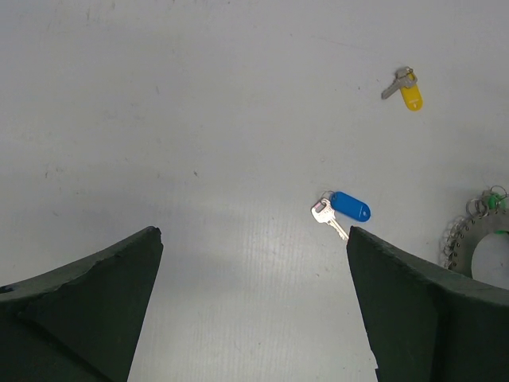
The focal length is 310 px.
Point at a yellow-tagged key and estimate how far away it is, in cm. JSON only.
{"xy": [406, 81], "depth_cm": 36.2}
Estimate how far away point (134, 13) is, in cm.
30.7
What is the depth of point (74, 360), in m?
0.078
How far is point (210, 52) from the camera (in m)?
0.320
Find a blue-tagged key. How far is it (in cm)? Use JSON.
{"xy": [343, 203], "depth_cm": 32.9}
